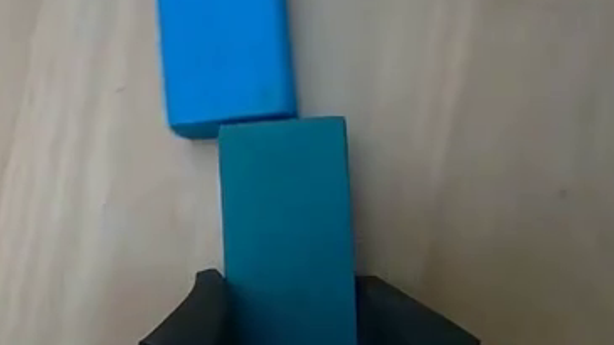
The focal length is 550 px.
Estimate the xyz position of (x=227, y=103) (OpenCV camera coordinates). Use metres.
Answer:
(-0.015, -0.013, 0.102)

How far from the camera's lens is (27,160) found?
0.113 meters

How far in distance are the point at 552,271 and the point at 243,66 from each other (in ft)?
0.231

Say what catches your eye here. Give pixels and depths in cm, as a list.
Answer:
- blue bar (221, 12): 10.3 cm
- teal bar (288, 278): 9.5 cm

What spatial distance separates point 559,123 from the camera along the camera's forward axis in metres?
0.112

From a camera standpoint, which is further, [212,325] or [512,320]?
[512,320]

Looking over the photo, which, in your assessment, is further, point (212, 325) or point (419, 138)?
point (419, 138)

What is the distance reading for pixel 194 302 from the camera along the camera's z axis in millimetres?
89

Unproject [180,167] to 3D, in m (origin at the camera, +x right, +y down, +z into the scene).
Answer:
(-0.027, -0.001, 0.112)

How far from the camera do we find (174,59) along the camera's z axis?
10.2 centimetres

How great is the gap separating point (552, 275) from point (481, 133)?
0.030 meters

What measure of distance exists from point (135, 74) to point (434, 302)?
0.077 metres

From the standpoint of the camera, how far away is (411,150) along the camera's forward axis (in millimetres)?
112

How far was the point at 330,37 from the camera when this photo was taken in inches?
4.51

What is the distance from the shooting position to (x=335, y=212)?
9.7 centimetres

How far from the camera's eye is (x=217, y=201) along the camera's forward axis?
0.112 m
